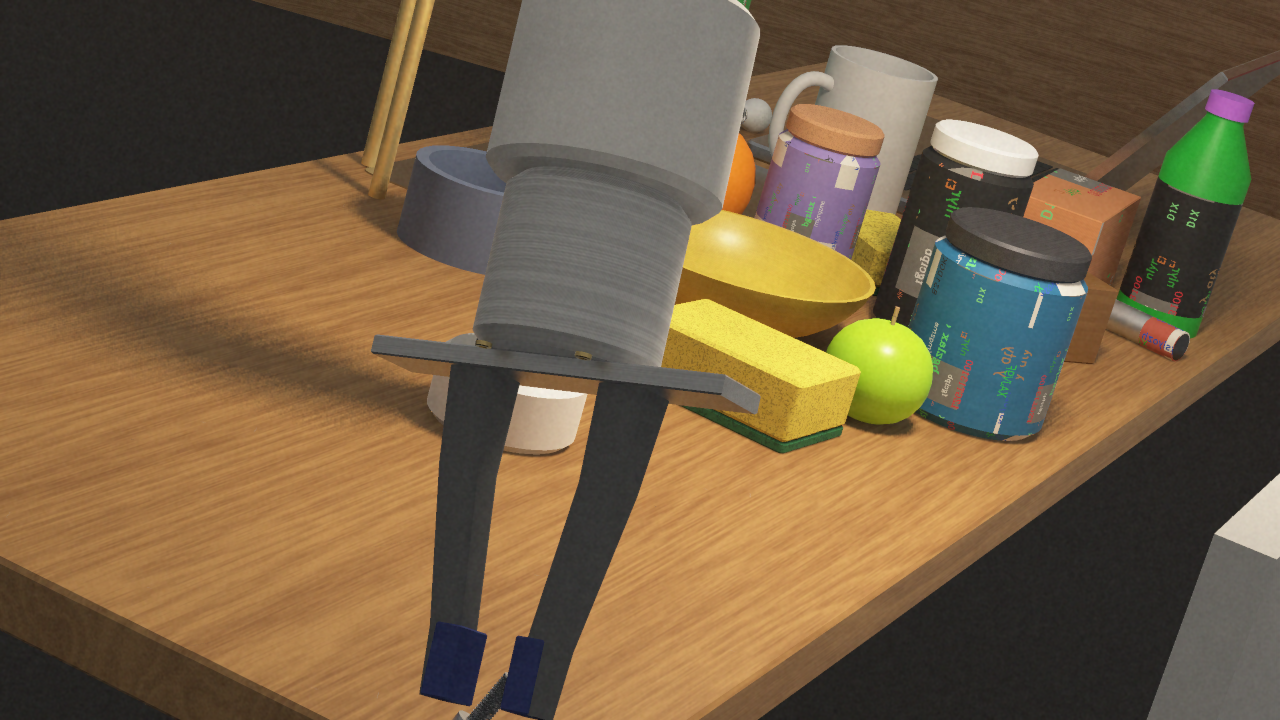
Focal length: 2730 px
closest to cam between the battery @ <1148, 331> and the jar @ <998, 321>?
The jar
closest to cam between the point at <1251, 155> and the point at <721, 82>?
The point at <721, 82>
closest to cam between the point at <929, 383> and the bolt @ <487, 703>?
The bolt @ <487, 703>
